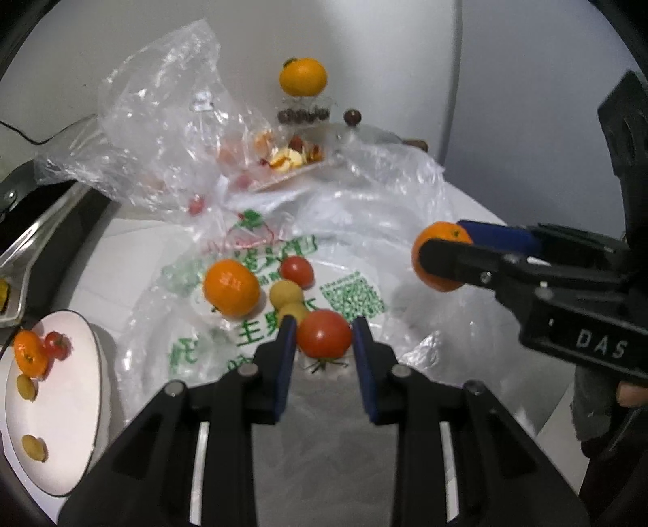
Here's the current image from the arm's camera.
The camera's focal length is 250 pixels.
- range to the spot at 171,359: 5.8 in.
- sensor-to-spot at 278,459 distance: 4.3 in.
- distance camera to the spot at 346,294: 8.2 in.
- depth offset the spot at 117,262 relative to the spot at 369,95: -13.3 in.
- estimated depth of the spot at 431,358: 6.3 in.
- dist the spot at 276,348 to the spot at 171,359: 4.5 in.
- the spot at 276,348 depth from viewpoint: 3.7 in.
